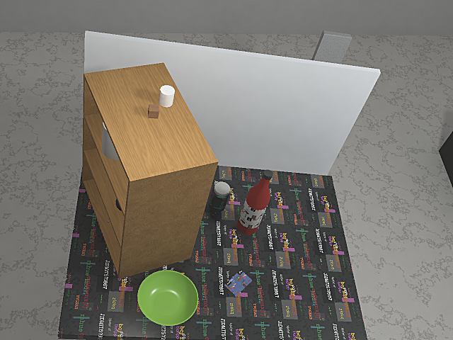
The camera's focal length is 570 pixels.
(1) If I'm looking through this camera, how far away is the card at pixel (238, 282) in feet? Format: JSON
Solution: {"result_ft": 6.2}
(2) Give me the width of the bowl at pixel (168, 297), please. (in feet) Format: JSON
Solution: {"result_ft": 0.6}
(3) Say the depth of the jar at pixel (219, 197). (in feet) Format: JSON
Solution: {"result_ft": 6.5}
